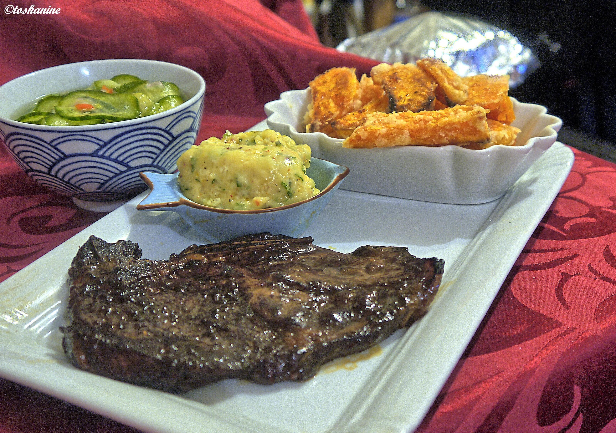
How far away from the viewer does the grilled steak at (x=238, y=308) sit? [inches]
Approx. 13.8 inches.
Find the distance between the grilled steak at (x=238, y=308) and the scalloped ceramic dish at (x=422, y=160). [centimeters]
Approx. 16.9 centimeters.
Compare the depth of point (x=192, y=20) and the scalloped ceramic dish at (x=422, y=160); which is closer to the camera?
The scalloped ceramic dish at (x=422, y=160).
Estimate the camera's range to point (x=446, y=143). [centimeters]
Approx. 44.1 centimeters.
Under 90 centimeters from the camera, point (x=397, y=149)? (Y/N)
Y.
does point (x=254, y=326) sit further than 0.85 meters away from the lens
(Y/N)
N.
